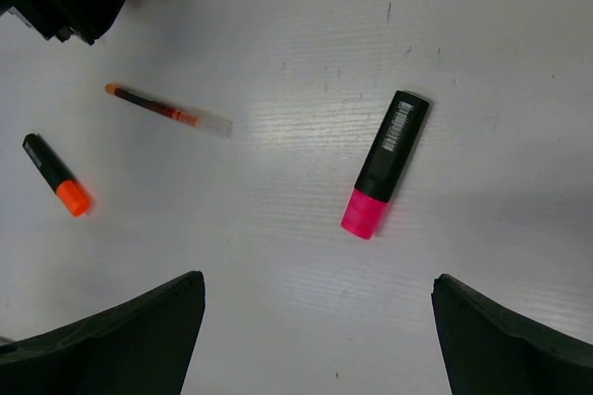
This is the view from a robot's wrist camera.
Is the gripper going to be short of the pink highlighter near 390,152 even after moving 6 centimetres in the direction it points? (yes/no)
yes
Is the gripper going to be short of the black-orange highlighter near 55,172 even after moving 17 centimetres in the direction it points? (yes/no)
yes
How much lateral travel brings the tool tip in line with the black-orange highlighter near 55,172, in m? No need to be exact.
left by 0.30 metres
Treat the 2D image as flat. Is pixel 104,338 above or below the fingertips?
below
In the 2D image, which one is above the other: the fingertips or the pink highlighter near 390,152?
the pink highlighter near 390,152
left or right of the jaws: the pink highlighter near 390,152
right
